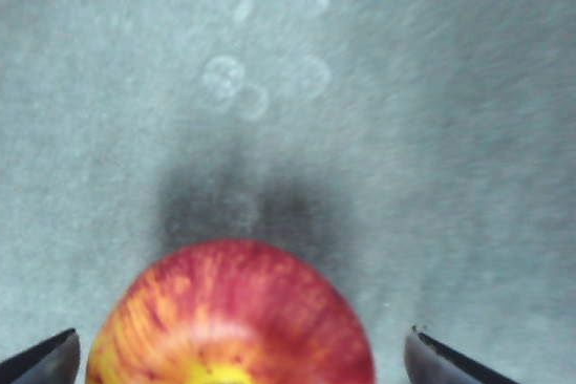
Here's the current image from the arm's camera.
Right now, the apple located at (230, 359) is 1 inch from the gripper tips.
